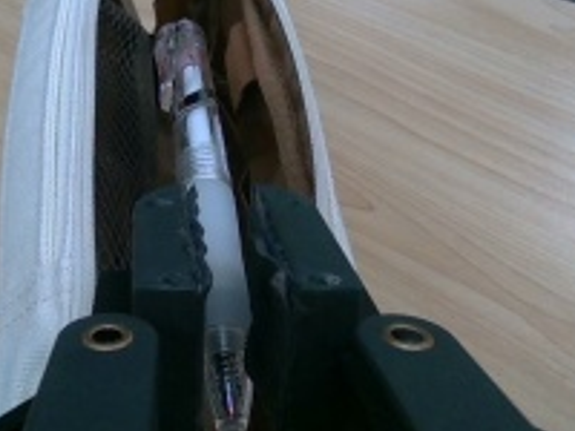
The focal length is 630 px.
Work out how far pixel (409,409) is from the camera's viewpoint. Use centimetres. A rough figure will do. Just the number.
6

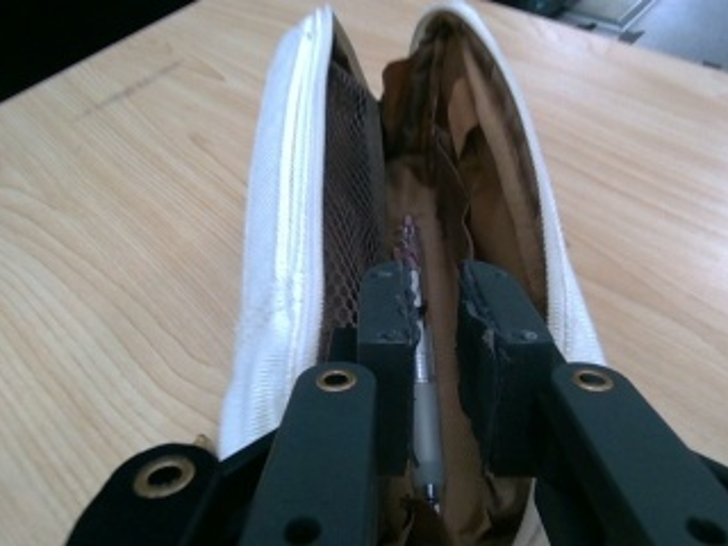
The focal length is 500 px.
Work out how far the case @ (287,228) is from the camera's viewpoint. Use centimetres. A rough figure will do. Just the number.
11

